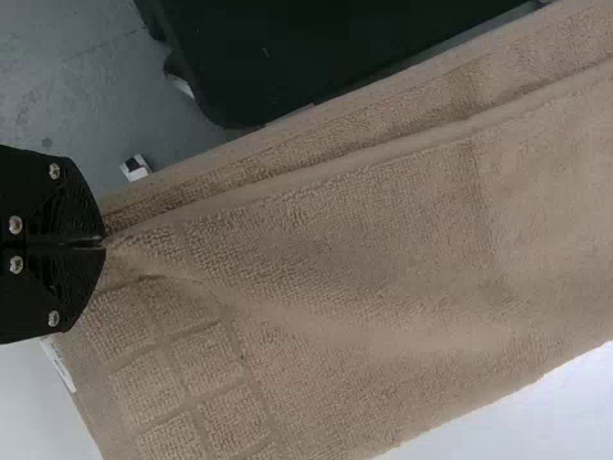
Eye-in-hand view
How much extra depth does the surface at <608, 309> have over the surface at <278, 427>? Report lengths in cm. Answer: 5.3 cm
Give me the range from the camera to the surface at <361, 414>. Report lengths in cm. Answer: 24.7 cm
Camera-to-surface at <534, 397> range? Report lengths in cm. Answer: 29.9 cm
Distance of the surface at <487, 146> from the lens? Report lengths in cm. Answer: 25.4 cm
What's the depth of the surface at <235, 221> in this frame? Report lengths in cm. Answer: 22.0 cm
Work out how far the surface at <384, 54> is from the camera's viewpoint. Report lengths in cm. Answer: 74.2 cm
In the actual world, the surface at <361, 414> is how far from the surface at <608, 309>? Report lengths in cm. Answer: 15.1 cm
